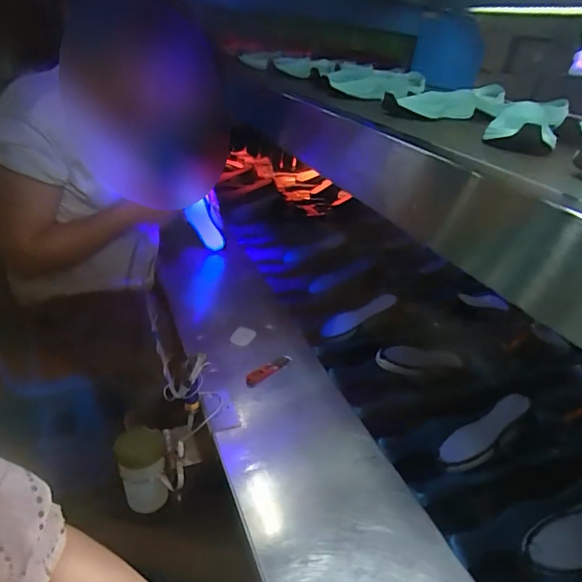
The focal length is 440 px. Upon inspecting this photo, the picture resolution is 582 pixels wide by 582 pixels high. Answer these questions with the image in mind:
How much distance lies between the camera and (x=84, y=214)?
0.989 metres

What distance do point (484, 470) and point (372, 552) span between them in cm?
27.8

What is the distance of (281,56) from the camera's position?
1.415 m

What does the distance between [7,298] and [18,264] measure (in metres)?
0.085

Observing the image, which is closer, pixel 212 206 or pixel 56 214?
pixel 56 214

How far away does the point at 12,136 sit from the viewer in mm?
831

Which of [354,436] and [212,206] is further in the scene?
[212,206]

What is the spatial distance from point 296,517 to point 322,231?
3.796ft

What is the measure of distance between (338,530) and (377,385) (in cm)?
37.0

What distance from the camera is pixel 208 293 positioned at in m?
1.120

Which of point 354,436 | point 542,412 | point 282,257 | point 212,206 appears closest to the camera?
point 354,436

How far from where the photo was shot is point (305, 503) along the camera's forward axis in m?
0.556

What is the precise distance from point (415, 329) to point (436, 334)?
4.9 cm

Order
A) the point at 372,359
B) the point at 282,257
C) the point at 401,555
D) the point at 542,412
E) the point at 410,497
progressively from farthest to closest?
the point at 282,257 → the point at 372,359 → the point at 542,412 → the point at 410,497 → the point at 401,555

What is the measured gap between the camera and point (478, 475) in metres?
0.669

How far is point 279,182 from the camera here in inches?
78.14

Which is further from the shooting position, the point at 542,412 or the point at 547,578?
the point at 542,412

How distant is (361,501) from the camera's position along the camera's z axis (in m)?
0.560

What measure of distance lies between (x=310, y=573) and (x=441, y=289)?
89.9 centimetres

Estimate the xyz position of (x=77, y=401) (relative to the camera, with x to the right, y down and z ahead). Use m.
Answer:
(-0.510, 0.274, 1.038)

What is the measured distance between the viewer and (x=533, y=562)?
543 mm

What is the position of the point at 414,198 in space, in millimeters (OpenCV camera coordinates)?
(160, -113, 578)

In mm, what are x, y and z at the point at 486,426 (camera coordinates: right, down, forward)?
(333, 234, 713)
